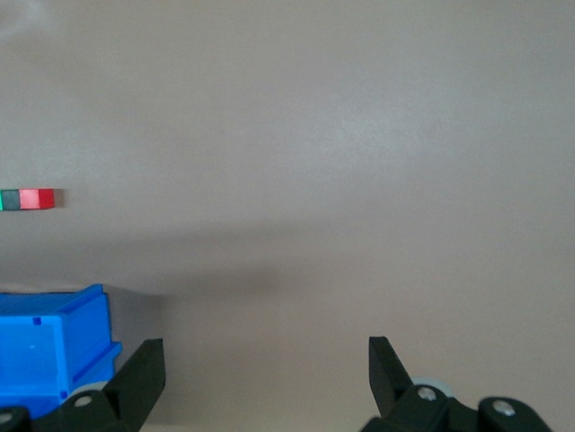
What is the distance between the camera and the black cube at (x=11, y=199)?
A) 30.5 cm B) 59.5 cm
B
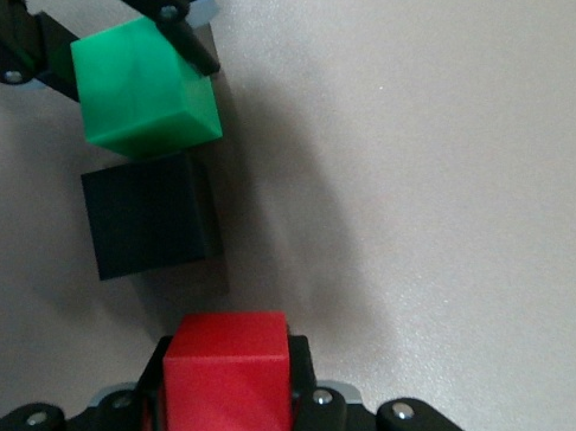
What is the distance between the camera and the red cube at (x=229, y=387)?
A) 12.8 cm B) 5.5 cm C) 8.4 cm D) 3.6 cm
A
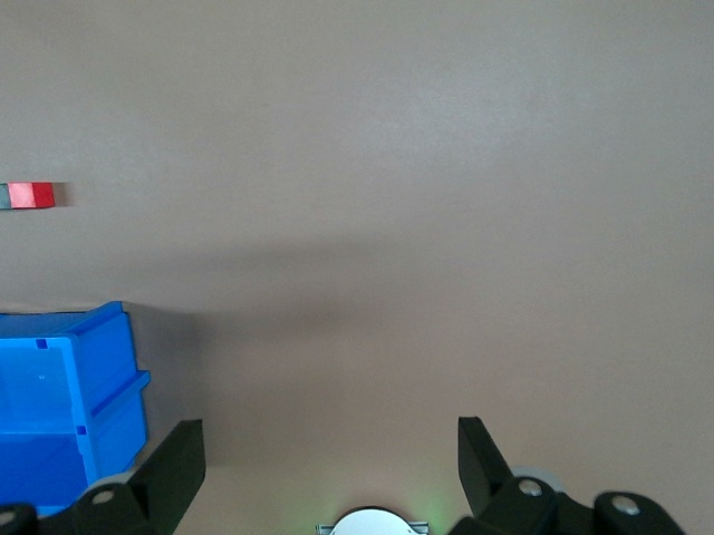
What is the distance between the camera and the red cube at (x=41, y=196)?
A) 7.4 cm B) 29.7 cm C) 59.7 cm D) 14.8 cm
C
